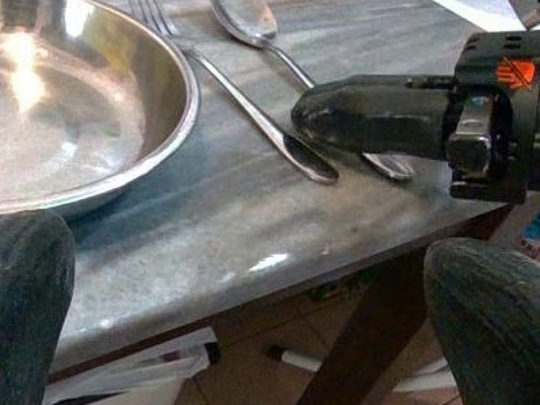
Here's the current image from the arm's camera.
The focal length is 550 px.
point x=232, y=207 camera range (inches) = 8.6
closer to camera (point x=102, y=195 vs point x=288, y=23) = point x=102, y=195
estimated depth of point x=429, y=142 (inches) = 8.7
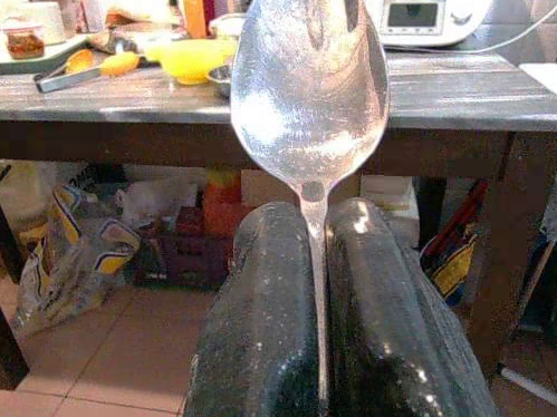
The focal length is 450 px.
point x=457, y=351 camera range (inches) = 2.4
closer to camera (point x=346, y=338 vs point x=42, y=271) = point x=346, y=338
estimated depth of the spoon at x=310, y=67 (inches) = 4.7
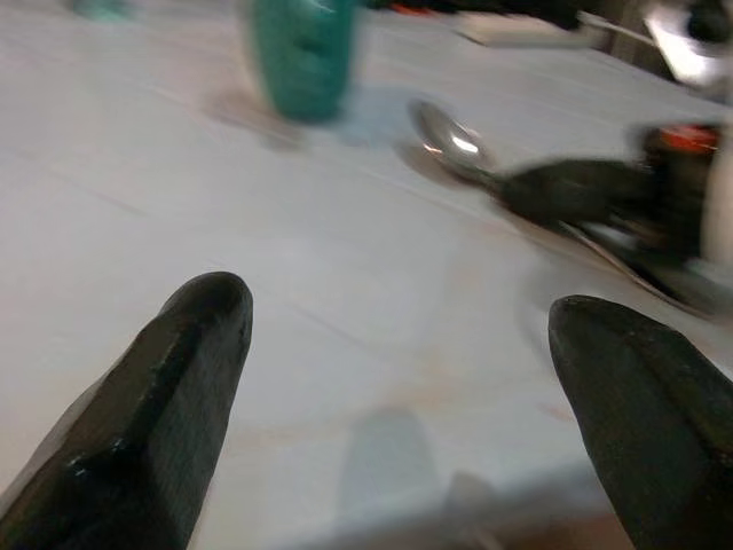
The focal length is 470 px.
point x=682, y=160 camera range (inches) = 7.3
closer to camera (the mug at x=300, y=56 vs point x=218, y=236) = point x=218, y=236
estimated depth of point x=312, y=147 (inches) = 11.2
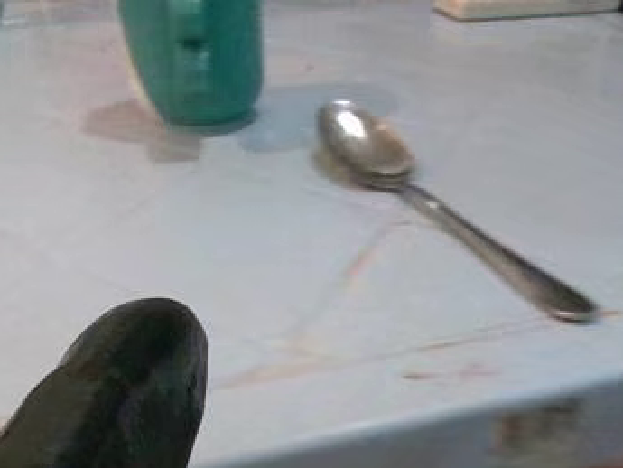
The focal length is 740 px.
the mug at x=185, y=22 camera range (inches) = 14.6
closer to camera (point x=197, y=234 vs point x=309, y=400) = point x=309, y=400
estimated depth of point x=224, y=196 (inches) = 13.9
